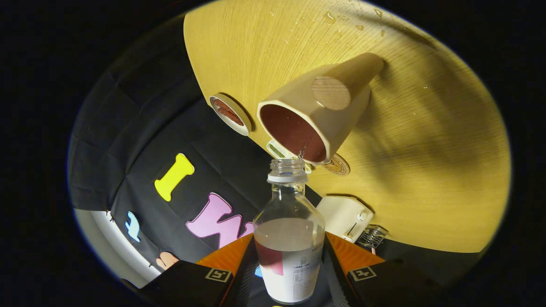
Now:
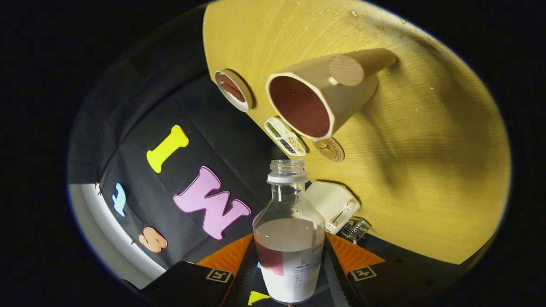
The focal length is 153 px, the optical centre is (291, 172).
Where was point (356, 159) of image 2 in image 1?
[361, 171]
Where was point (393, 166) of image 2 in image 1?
[397, 173]
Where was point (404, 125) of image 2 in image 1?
[403, 131]
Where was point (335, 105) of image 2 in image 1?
[327, 129]
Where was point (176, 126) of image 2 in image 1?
[180, 154]
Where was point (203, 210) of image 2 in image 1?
[218, 235]
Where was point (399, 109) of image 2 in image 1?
[395, 116]
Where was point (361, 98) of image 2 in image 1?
[354, 114]
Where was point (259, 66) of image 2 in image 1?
[251, 87]
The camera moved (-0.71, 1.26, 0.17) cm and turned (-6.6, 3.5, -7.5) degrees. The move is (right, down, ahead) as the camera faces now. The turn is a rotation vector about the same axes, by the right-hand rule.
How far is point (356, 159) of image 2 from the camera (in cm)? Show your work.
Same point in image 1: (361, 171)
Lens distortion: small
Without the rotation = (361, 171) rotated by (6.6, -3.5, 7.5) degrees = (351, 162)
Disparity in x = 351 - 356 = -5 px, too small to triangulate
Depth ~ 30.1 cm
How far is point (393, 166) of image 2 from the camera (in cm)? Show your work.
Same point in image 1: (397, 173)
Lens distortion: too large to triangulate
Depth ~ 22.7 cm
